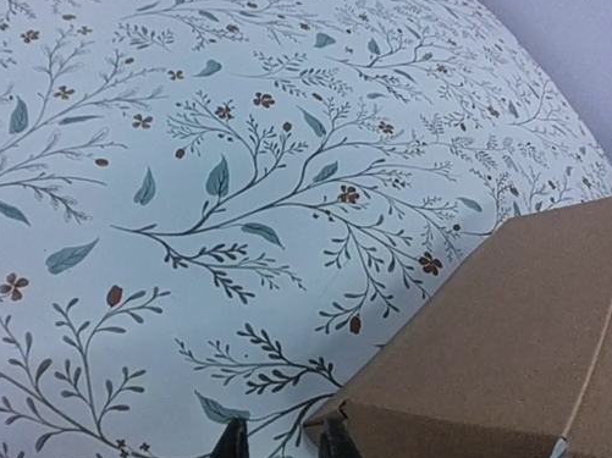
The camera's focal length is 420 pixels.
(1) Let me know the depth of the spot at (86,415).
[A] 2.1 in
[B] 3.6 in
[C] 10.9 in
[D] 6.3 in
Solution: D
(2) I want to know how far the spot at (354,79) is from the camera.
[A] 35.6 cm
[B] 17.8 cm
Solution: A
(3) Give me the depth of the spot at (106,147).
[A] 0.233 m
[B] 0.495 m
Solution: A
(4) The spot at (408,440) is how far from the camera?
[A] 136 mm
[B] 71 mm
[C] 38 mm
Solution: A
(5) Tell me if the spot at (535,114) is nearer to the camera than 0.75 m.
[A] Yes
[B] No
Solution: A
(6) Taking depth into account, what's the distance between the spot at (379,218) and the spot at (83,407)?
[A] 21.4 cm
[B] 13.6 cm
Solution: A
